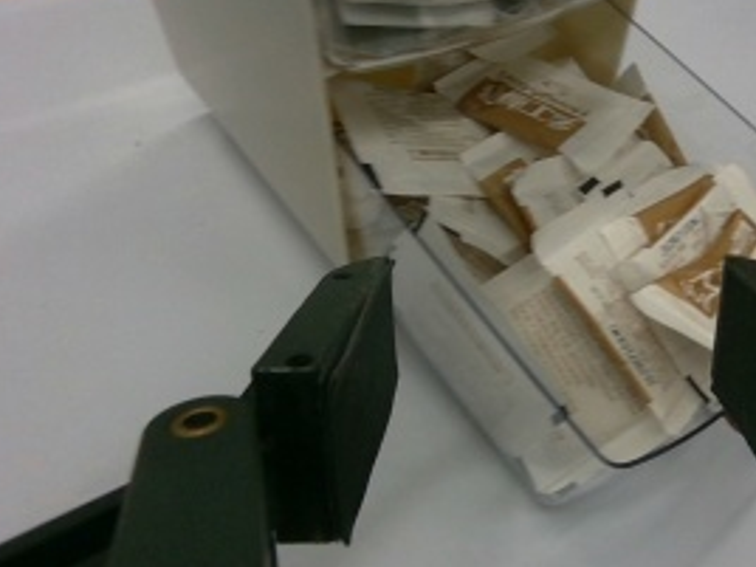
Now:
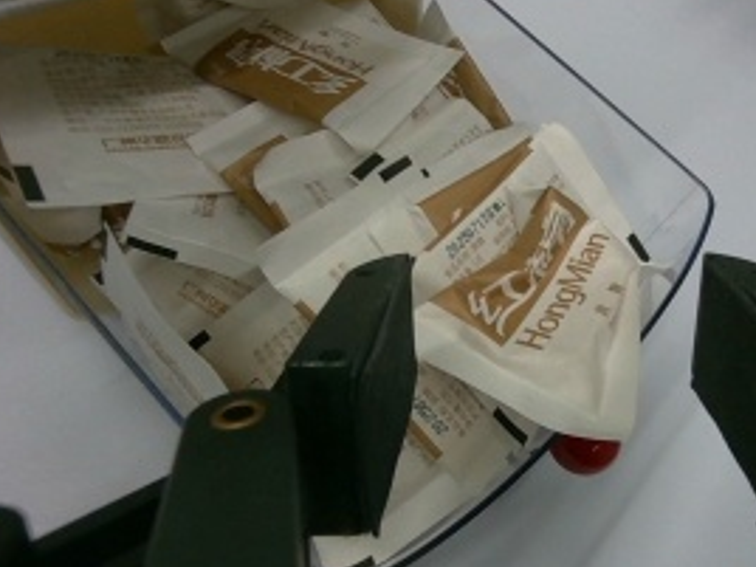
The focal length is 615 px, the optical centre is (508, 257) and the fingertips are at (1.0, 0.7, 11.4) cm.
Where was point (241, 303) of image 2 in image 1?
[498, 276]
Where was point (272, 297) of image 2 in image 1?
[523, 273]
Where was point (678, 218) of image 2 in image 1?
out of view
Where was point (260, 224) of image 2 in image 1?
[503, 221]
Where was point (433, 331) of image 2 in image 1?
[658, 305]
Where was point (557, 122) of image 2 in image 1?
[733, 163]
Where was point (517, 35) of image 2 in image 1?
[702, 92]
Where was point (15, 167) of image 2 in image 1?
[361, 164]
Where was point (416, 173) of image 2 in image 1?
[625, 193]
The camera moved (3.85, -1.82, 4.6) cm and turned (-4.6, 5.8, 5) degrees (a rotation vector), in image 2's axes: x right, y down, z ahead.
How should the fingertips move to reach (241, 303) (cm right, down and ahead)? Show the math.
Same point in image 1: (498, 276)
Lens distortion: small
Corrected for the turn = (498, 276) rotated by (4.6, -5.8, -5) degrees = (435, 230)
Parallax in x = 435 − 241 = 194 px
Pixels from centre = 435 − 508 = -73 px
Depth = (focal length × move right − pixels from centre × move ahead) ÷ parallax = (615 × 3.85 − (-73) × 4.6) ÷ 194 = (2367.75 − (-335.8)) ÷ 194 = 2703.55 ÷ 194 = 13.9 cm
Right of the camera = (x − centre x) × depth ÷ focal length = (241 − 508) × 13.9 ÷ 615 = -6.0 cm
Down from the camera = (y − centre y) × depth ÷ focal length = (303 − 257) × 13.9 ÷ 615 = 1.0 cm
Offset = (right, down, depth) − fingertips = (-6.0, 1.0, 13.9) − (1.0, 0.7, 11.4) = (-7.0, 0.3, 2.5) cm
Between the fingers? no
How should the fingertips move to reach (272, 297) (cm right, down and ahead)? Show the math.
Same point in image 1: (523, 273)
Lens distortion: small
Corrected for the turn = (523, 273) rotated by (4.6, -5.8, -5) degrees = (460, 225)
Parallax in x = 460 − 272 = 188 px
Pixels from centre = 460 − 508 = -48 px
Depth = (focal length × move right − pixels from centre × move ahead) ÷ parallax = (615 × 3.85 − (-48) × 4.6) ÷ 188 = (2367.75 − (-220.8)) ÷ 188 = 2588.55 ÷ 188 = 13.8 cm
Right of the camera = (x − centre x) × depth ÷ focal length = (272 − 508) × 13.8 ÷ 615 = -5.3 cm
Down from the camera = (y − centre y) × depth ÷ focal length = (297 − 257) × 13.8 ÷ 615 = 0.9 cm
Offset = (right, down, depth) − fingertips = (-5.3, 0.9, 13.8) − (1.0, 0.7, 11.4) = (-6.3, 0.2, 2.4) cm
Between the fingers? no
